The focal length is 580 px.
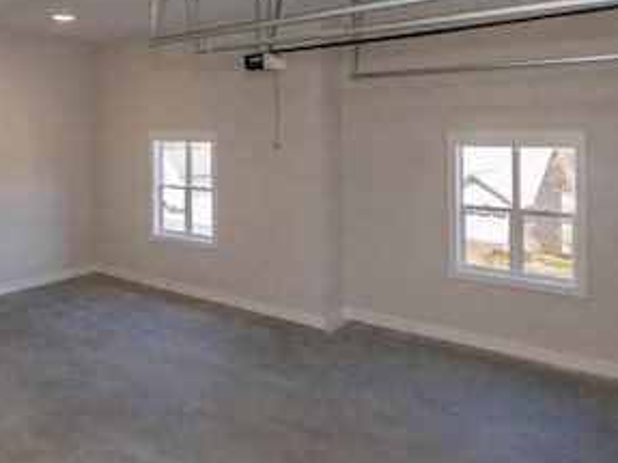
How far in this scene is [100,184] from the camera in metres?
6.88

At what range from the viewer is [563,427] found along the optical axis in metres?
3.92

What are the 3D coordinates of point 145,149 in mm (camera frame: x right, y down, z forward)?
(-1921, -949, 6482)

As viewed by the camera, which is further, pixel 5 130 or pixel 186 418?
pixel 5 130

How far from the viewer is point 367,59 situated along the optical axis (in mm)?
5274

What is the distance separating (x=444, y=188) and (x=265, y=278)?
185cm

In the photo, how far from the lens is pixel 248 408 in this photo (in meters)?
3.82

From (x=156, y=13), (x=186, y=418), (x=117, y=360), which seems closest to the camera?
(x=156, y=13)

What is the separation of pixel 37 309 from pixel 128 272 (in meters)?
1.42

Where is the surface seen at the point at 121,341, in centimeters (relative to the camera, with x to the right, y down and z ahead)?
(-159, 91, 479)

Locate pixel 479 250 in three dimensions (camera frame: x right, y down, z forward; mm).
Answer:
(1312, 125, 5151)

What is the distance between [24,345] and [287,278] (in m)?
2.40

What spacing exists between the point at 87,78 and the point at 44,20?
4.71 feet

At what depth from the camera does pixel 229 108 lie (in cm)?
580

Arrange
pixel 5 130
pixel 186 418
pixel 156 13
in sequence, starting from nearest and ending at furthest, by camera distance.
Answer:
pixel 156 13
pixel 186 418
pixel 5 130

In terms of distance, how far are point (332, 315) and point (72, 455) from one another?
9.37 ft

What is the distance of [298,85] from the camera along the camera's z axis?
5321 millimetres

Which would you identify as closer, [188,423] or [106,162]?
[188,423]

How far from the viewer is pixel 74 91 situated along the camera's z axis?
252 inches

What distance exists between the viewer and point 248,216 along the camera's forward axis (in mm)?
5810

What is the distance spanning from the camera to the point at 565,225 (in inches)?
189

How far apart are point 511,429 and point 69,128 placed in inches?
207

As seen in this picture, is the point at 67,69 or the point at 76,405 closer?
the point at 76,405
